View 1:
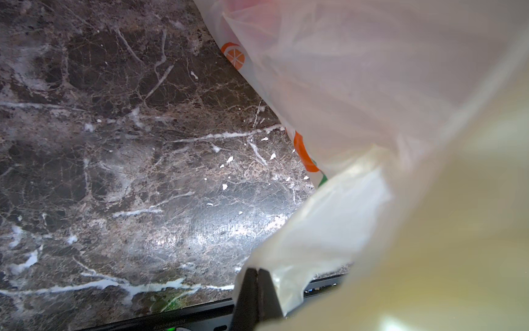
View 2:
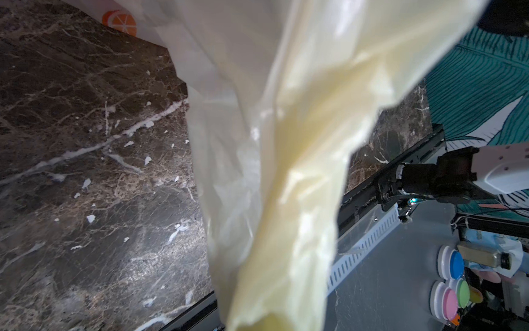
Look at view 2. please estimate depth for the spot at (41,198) Roughly 17 cm from the viewpoint.
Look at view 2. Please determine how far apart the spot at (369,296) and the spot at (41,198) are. They're about 51 cm apart.
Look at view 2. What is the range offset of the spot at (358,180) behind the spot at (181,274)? My estimate is 18 cm.
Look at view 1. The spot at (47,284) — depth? Roughly 19 cm from the viewpoint.
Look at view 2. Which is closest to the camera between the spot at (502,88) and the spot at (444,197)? The spot at (444,197) is closer to the camera.
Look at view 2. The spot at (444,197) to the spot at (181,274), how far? About 46 cm apart.
